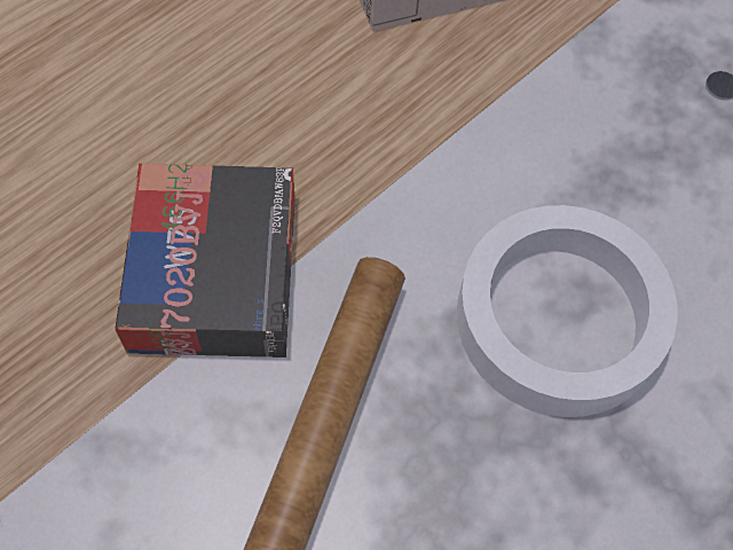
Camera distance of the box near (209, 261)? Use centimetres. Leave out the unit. 45.6
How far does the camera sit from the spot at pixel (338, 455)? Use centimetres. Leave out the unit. 43.2
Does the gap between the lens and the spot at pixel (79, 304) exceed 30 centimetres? Yes.
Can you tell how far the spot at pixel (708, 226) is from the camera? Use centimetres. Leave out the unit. 50.9
